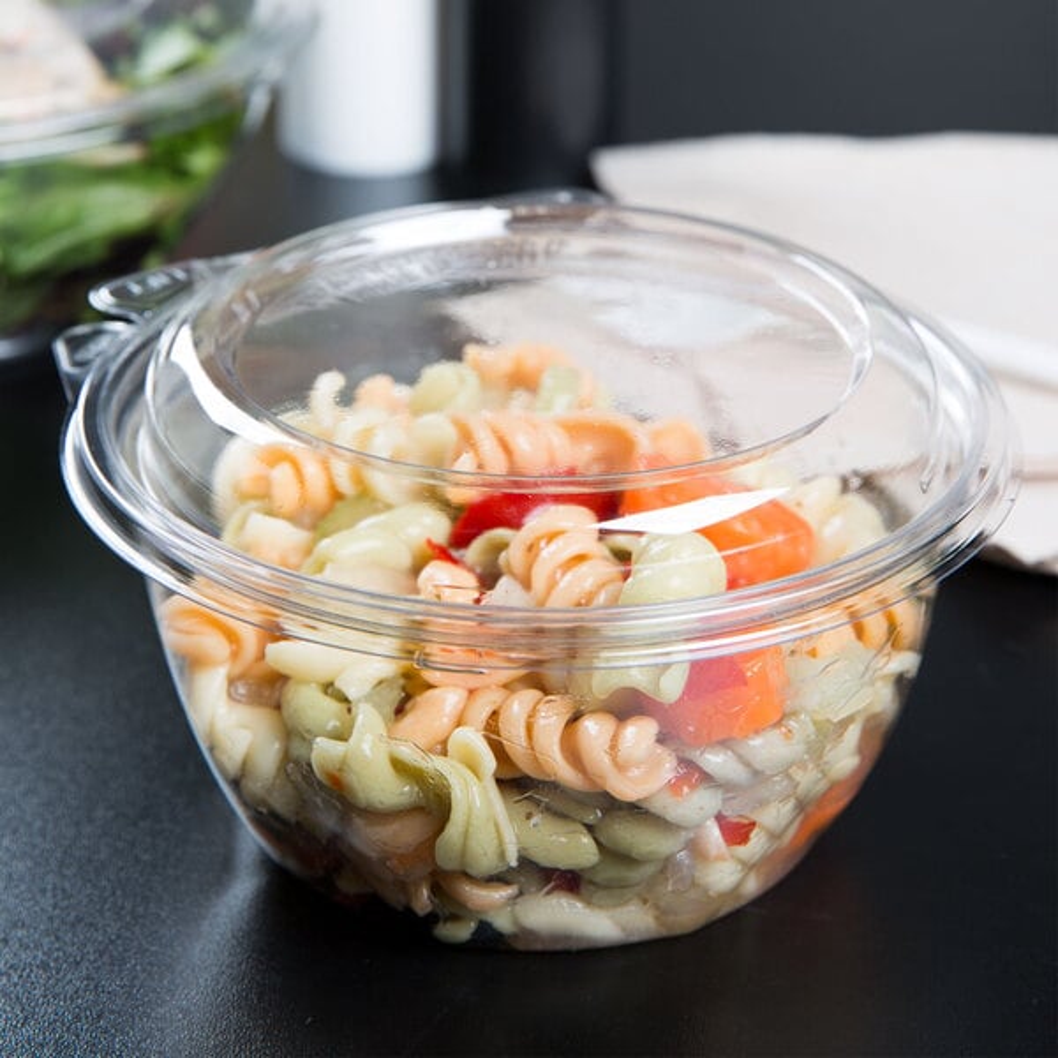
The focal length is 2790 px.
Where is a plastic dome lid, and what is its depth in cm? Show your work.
Pixel: (621, 327)
Endpoints: (64, 369), (1002, 425)
Span in pixels = √((1002 - 64)² + (425 - 369)²) = 940 px
Actual span ≈ 14.4 cm
Depth = focal length × actual span / span in pixels = 2790 × 14.4 / 940 = 42.7 cm
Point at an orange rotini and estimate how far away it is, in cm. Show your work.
Pixel: (545, 739)
Endpoints: (408, 707), (672, 767)
Span in pixels = √((672 - 408)² + (767 - 707)²) = 271 px
Actual span ≈ 3.7 cm
Depth = focal length × actual span / span in pixels = 2790 × 3.7 / 271 = 38.1 cm
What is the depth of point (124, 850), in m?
0.442
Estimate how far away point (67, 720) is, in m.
0.473
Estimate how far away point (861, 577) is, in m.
0.395
